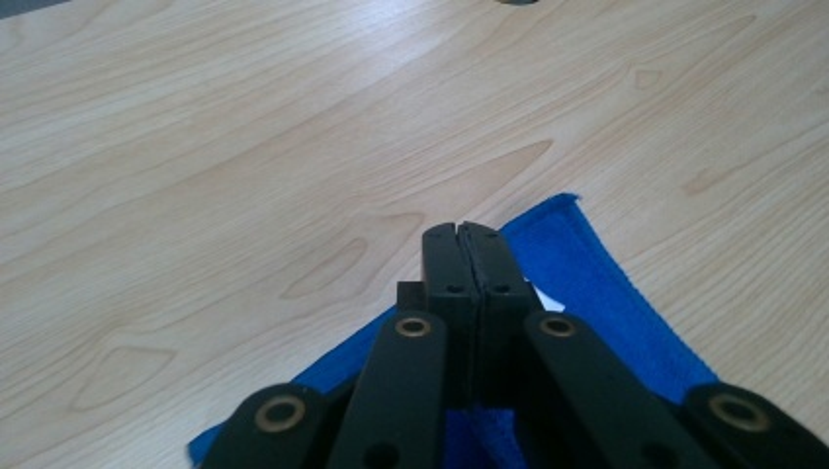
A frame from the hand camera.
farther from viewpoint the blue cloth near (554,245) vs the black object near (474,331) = blue cloth
